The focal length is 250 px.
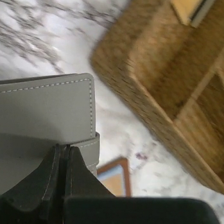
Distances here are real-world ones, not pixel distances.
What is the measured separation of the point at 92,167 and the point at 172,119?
0.139 metres

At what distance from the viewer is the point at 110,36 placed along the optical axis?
0.248m

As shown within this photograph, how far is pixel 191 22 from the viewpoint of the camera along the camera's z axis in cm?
33.4

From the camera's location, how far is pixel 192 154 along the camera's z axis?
0.322 metres

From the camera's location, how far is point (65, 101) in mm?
146

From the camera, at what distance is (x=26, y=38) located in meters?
0.215

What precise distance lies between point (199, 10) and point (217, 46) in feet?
0.215

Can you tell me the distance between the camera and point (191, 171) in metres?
0.396

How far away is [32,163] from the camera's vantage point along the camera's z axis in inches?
5.79

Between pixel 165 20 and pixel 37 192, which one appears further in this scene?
pixel 165 20

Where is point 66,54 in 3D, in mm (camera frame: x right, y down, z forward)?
(-45, -56, 244)

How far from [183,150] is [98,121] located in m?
0.116

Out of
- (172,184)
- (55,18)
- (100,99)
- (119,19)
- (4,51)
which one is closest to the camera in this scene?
(4,51)

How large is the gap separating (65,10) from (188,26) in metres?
0.175

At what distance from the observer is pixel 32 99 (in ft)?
0.448

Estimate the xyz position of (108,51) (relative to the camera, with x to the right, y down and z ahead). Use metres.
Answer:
(-0.004, -0.056, 0.237)

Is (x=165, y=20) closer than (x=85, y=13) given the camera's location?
No

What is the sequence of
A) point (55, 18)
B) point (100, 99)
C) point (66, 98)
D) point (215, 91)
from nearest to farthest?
point (66, 98) → point (55, 18) → point (100, 99) → point (215, 91)

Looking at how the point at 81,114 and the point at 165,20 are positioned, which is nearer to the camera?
the point at 81,114

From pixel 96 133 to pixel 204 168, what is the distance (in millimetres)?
231

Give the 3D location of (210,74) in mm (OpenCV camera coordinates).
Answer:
(106, -40, 289)

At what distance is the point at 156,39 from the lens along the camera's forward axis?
312mm

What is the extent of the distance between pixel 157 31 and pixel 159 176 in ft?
0.687
